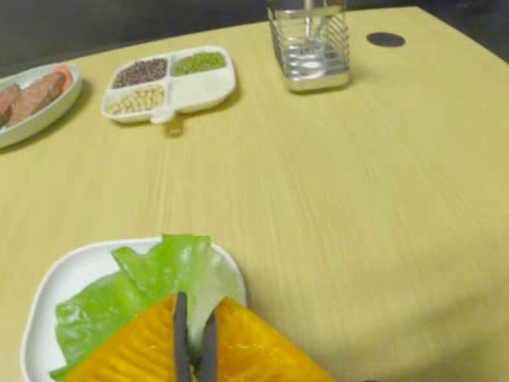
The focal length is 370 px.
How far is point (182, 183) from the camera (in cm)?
31.5
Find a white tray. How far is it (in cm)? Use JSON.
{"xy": [195, 92], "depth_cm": 41.1}
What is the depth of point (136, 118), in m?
0.404
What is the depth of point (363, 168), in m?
0.282
